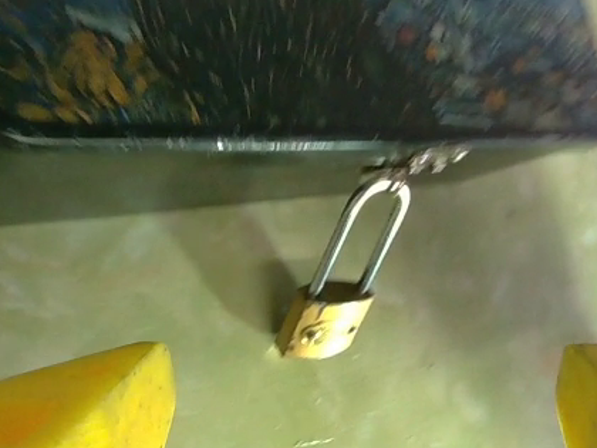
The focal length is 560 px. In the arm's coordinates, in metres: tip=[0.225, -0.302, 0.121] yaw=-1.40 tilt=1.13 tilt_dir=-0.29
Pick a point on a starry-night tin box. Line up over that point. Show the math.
Starry-night tin box: pixel (176, 13)
Spot straight below the gripper: (296, 344)
Gap right in the image ≈ -0.036 m
Gap up in the image ≈ 0.058 m
Image right, in the arm's axes = (cos(yaw), sin(yaw)) = (cos(-1.40), sin(-1.40)) = (0.170, -0.985)
Image up, in the arm's axes = (-sin(yaw), cos(yaw)) = (0.985, 0.170)
Move = gap right * image right + gap up * image up = -0.036 * (0.170, -0.985) + 0.058 * (0.985, 0.170) = (0.051, 0.045) m
Goal = tip + move = (0.225, -0.302) + (0.051, 0.045) = (0.276, -0.257) m
Distance to move = sqrt(0.051^2 + 0.045^2) = 0.068 m
Lined up to begin with (within 0.02 m)? 0.068 >= 0.02, so no
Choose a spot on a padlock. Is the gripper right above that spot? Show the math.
Padlock: pixel (327, 312)
Spot straight below the gripper: (296, 344)
Gap right in the image ≈ 0.056 m
Gap up in the image ≈ 0.020 m
Image right, in the arm's axes = (cos(yaw), sin(yaw)) = (cos(-1.40), sin(-1.40)) = (0.170, -0.985)
Image up, in the arm's axes = (-sin(yaw), cos(yaw)) = (0.985, 0.170)
Move = gap right * image right + gap up * image up = 0.056 * (0.170, -0.985) + 0.020 * (0.985, 0.170) = (0.029, -0.052) m
Goal = tip + move = (0.225, -0.302) + (0.029, -0.052) = (0.254, -0.354) m
Distance to move = sqrt(0.029^2 + (-0.052)^2) = 0.060 m
Lined up (within 0.02 m)? 0.060 >= 0.02, so no
